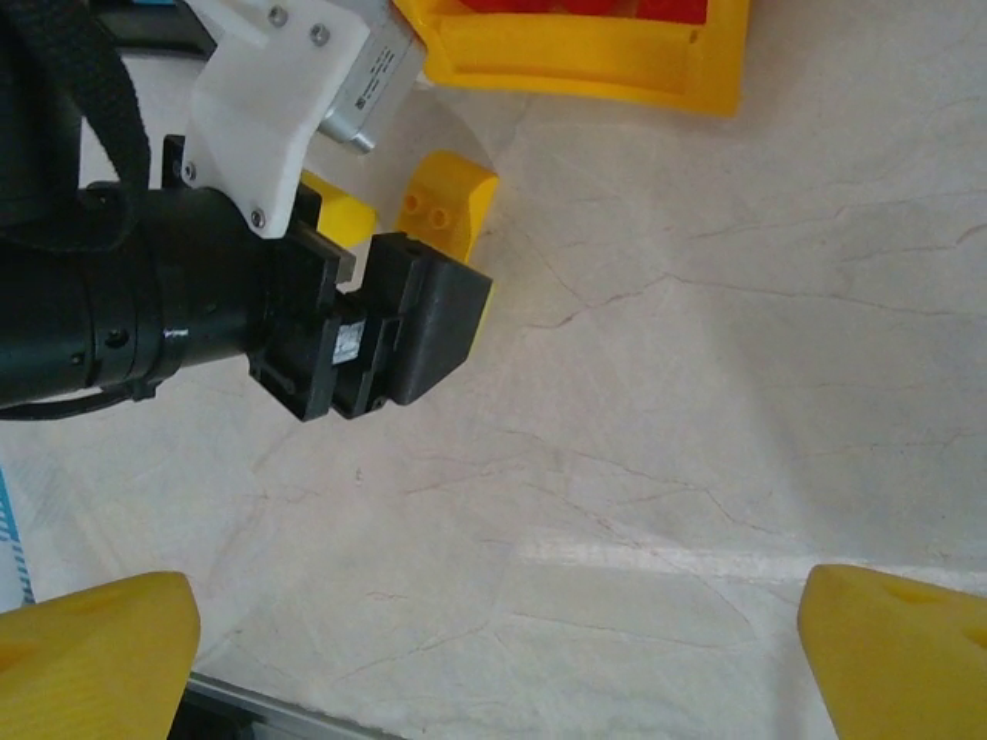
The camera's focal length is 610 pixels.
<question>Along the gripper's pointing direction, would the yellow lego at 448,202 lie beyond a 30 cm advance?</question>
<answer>nope</answer>
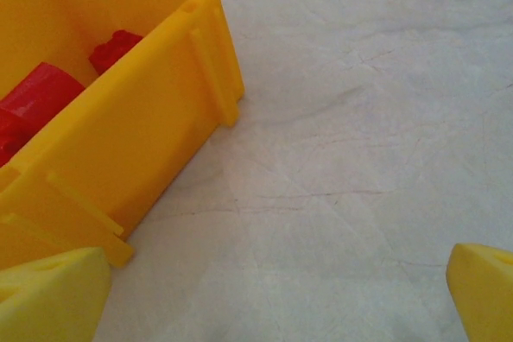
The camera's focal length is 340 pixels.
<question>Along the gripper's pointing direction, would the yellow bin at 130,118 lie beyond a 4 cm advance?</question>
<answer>yep</answer>
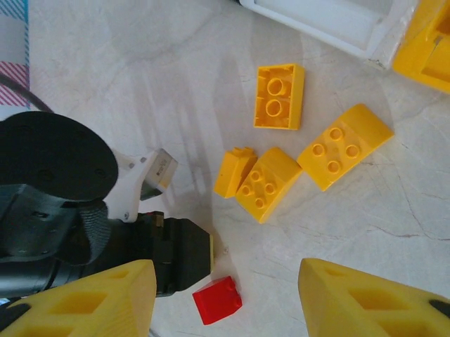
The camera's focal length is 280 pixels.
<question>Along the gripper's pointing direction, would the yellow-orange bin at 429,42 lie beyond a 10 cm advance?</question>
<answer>nope</answer>
